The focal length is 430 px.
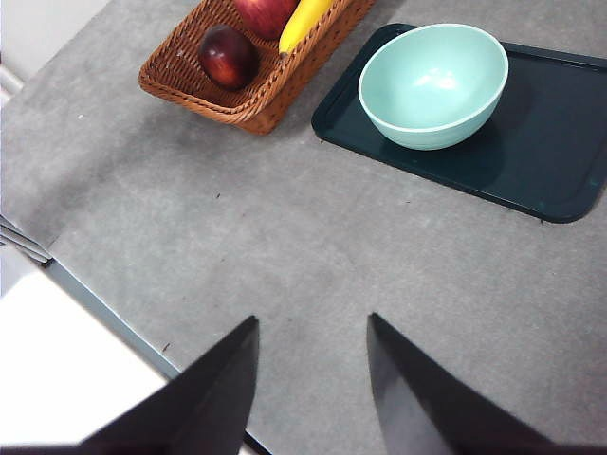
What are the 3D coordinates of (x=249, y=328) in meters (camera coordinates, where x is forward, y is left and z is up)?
(0.111, 0.016, -0.027)

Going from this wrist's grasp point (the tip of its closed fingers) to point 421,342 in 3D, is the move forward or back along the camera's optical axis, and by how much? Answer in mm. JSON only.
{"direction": "forward", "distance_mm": 191}

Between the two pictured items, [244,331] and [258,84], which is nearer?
[244,331]

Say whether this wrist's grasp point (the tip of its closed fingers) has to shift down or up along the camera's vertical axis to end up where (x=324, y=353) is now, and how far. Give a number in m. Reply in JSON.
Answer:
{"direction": "down", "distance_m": 0.069}

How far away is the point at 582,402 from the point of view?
0.266m

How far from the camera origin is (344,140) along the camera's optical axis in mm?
421

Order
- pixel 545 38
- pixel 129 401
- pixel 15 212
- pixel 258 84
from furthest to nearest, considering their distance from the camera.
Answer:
1. pixel 15 212
2. pixel 258 84
3. pixel 545 38
4. pixel 129 401

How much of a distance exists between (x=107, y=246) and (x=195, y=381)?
430 millimetres

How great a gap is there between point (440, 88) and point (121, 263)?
1.194 ft

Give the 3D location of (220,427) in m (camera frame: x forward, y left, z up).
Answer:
(0.087, 0.018, -0.041)

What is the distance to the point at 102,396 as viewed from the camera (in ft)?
1.241

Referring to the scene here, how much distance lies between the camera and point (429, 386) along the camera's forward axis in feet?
0.269

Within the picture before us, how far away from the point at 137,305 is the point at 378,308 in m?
0.235

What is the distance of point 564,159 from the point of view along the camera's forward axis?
341 mm

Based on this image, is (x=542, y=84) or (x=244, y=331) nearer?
(x=244, y=331)

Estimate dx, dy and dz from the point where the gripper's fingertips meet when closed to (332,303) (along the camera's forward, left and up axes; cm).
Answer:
(22.7, -1.6, -3.4)

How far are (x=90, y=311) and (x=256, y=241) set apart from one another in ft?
0.617

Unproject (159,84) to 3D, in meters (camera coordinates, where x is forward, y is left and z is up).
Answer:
(0.477, 0.168, 0.157)

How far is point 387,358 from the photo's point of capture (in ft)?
0.315

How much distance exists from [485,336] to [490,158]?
5.93 inches

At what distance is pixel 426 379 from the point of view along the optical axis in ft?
0.277

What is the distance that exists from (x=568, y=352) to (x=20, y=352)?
48.9 cm

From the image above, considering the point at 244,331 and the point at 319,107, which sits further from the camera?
the point at 319,107

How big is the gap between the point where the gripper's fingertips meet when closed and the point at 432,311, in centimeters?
22.1

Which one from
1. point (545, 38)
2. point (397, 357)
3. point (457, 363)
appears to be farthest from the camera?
point (545, 38)

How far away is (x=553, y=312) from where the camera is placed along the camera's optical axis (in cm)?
29.6

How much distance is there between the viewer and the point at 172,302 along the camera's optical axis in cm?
40.3
